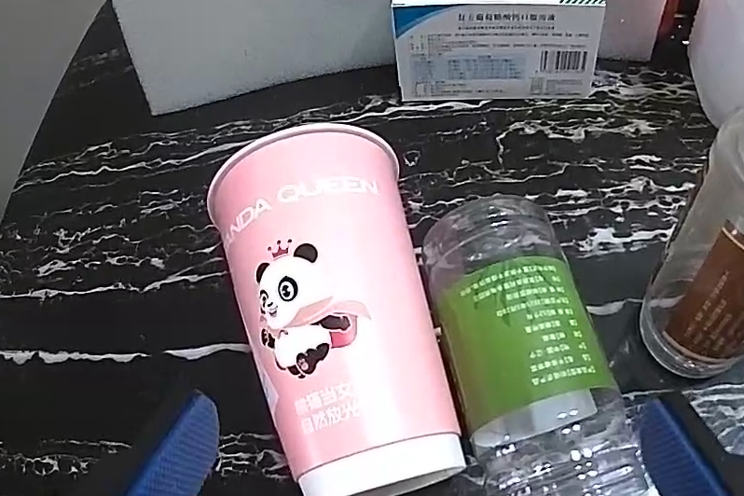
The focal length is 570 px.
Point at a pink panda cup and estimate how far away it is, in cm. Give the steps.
Location: (304, 208)
Opposite edges: (248, 340), (423, 288)
Size in the image = √((423 - 248)² + (340 - 288)²) = 183 px
Actual size ≈ 6.8 cm
Depth = focal length × actual size / size in the image = 570 × 6.8 / 183 = 21.2 cm
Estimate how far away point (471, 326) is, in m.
0.210
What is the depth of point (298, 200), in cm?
20.9
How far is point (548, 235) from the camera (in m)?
0.232
